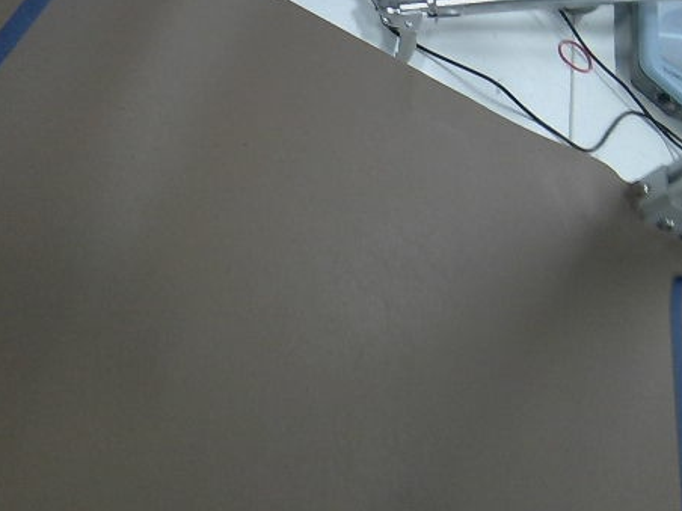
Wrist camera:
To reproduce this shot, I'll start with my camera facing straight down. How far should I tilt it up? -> 39°
